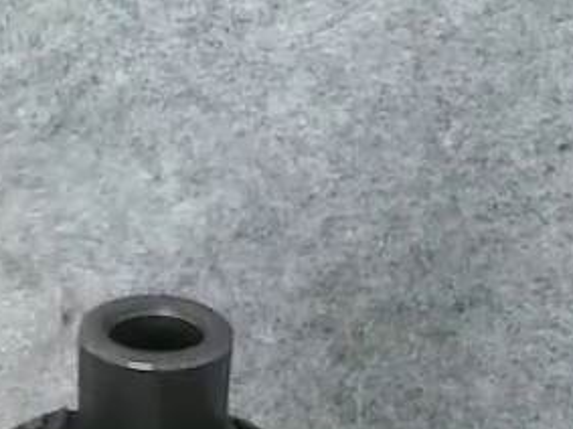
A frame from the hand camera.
Operator: Find the real distance, not the image one, between point 426,3 and point 466,340. In m, please. Leave out the unit.
Robot: 0.112
Operator: Does the camera see point 426,3 at a greater distance than point 333,306? Reply YES or NO.
Robot: YES
Operator: What's the range from the camera to point 381,122? In m, please. Leave out the unit.
Robot: 0.276
Operator: How far is point 541,320 from me, looking through this camera? In m, please. Leave out the unit.
Robot: 0.240
Operator: Could you estimate how far point 183,286 is from the camera? In m, please. Leave out the unit.
Robot: 0.257
Operator: How far does point 466,340 lie from the point of view of this shot? In m, please. Leave out the unit.
Robot: 0.240
Operator: I'd like the distance from the camera to point 428,213. In m, please. Leave out the unit.
Robot: 0.259
